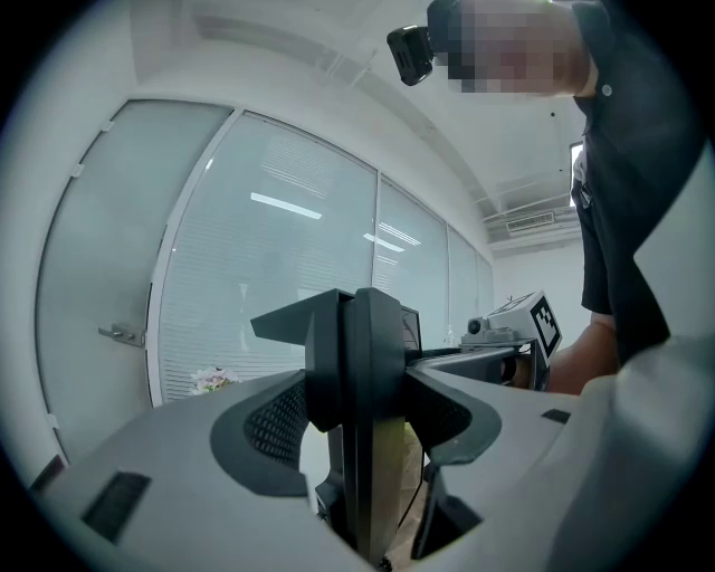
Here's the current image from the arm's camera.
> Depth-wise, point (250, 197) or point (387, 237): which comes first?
point (250, 197)
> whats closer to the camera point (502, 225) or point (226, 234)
point (226, 234)
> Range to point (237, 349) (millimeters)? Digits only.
642
